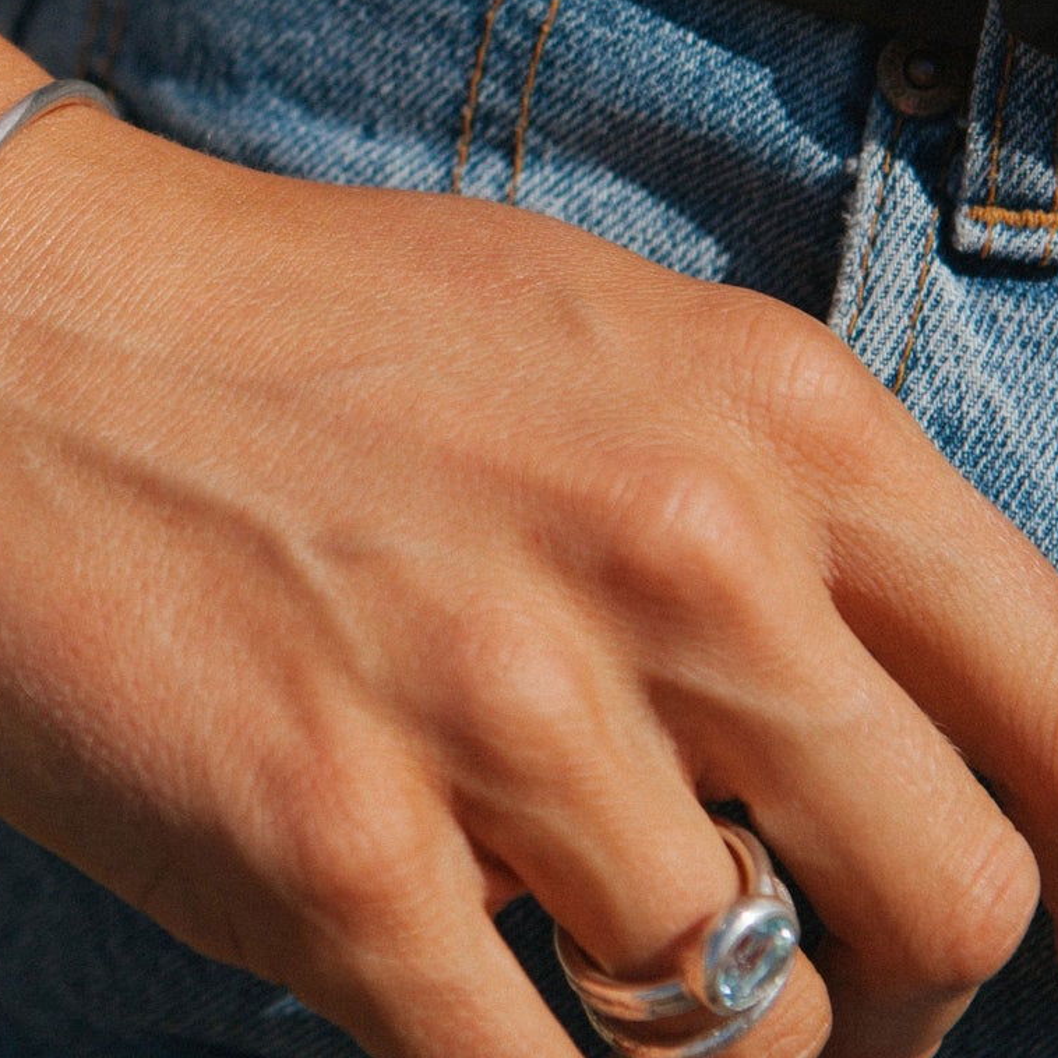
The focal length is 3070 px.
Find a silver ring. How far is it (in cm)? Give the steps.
Pixel: (705, 972)
Edges: (606, 1039), (794, 900)
Size in pixels = sqrt((794 - 606)^2 + (1039 - 900)^2) = 234 px
True size ≈ 2.3 cm
Depth = focal length * true size / size in pixels = 3070 * 2.3 / 234 = 30.2 cm
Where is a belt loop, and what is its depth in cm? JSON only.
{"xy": [1030, 81], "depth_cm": 33.0}
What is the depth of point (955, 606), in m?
0.309
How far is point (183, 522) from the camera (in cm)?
31.0
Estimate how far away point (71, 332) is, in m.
0.319
